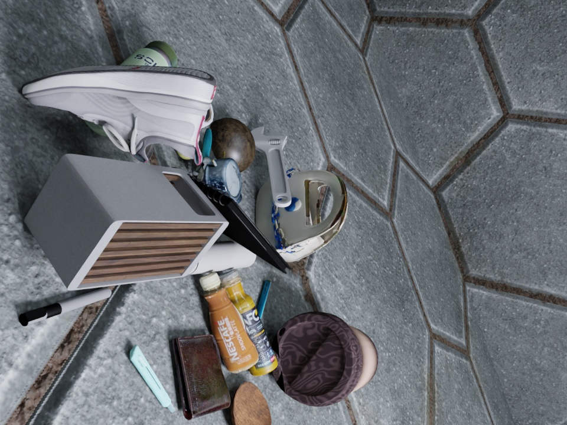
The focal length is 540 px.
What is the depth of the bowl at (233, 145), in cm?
112.7
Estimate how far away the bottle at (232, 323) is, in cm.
91.0
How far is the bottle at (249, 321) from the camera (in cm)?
96.2
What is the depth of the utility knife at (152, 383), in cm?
76.8
